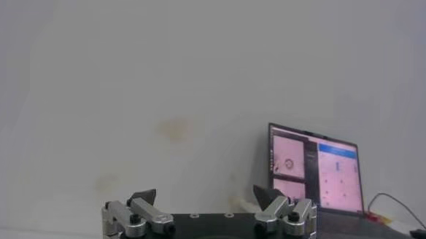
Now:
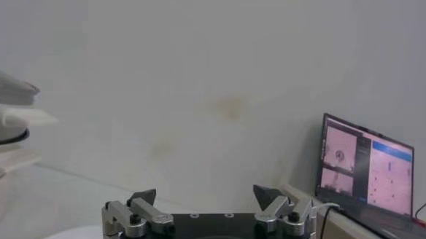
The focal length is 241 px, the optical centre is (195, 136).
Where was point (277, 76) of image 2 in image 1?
[218, 91]
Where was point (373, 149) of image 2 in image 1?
[320, 151]
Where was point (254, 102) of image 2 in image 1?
[197, 120]
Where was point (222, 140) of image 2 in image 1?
[170, 164]
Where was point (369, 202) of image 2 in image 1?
[323, 205]
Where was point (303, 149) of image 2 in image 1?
[254, 160]
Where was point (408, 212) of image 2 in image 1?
[360, 208]
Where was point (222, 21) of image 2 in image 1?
[154, 42]
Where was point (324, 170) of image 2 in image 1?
[275, 180]
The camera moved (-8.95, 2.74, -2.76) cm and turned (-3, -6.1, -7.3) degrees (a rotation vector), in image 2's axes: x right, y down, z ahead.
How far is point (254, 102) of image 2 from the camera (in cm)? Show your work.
Match in image 1: (197, 120)
Lens distortion: small
Without the rotation = (197, 120) rotated by (3, 6.1, 7.3) degrees = (226, 109)
Parallax in x = 226 - 254 = -28 px
Pixels from centre = 226 - 195 = 31 px
Depth = (focal length × move right - pixels from centre × move ahead) / parallax = (241 × (-8.95) - 31 × (-2.76)) / (-28) = (-2156.95 - (-85.56)) / (-28) = -2071.39 / (-28) = 74.0 cm
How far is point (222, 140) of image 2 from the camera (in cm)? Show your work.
Match in image 1: (170, 164)
Lens distortion: small
Without the rotation = (170, 164) rotated by (3, 6.1, 7.3) degrees = (193, 149)
Parallax in x = 193 - 222 = -29 px
Pixels from centre = 193 - 195 = -2 px
Depth = (focal length × move right - pixels from centre × move ahead) / parallax = (241 × (-8.95) - (-2) × (-2.76)) / (-29) = (-2156.95 - 5.52) / (-29) = -2162.47 / (-29) = 74.6 cm
